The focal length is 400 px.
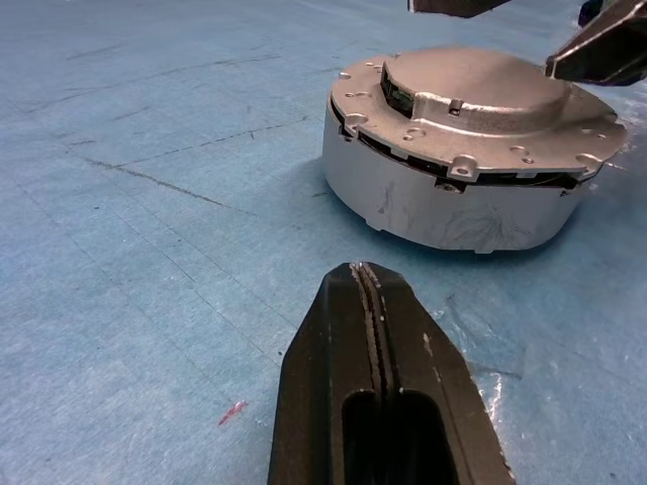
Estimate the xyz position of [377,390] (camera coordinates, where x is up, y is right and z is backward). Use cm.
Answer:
(-2.2, 0.8, -6.0)

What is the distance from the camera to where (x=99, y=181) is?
0.477ft

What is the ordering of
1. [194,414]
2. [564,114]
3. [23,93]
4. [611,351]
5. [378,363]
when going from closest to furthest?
[378,363] → [194,414] → [611,351] → [564,114] → [23,93]

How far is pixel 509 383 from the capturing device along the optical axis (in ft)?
0.322

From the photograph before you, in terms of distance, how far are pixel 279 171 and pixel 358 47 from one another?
0.600 ft

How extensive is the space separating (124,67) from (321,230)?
6.96 inches

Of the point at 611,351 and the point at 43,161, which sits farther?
the point at 43,161

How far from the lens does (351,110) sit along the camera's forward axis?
0.431 feet

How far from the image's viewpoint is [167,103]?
19.8 cm

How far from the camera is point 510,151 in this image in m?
0.119

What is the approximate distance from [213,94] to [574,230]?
181mm

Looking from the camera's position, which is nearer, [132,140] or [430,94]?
[430,94]

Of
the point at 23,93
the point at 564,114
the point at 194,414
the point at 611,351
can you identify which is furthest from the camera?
the point at 23,93

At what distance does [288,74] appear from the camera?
0.240 m

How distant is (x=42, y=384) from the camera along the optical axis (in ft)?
0.290

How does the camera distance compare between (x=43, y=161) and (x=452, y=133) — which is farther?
(x=43, y=161)

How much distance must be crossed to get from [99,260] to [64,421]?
0.049 m

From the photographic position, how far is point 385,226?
12.8 centimetres

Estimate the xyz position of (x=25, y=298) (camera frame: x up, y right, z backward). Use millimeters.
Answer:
(-15, -79, -105)

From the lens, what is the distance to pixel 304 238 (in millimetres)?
132

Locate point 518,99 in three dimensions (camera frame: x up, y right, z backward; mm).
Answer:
(47, 63, -127)

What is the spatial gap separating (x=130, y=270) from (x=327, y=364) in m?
0.078
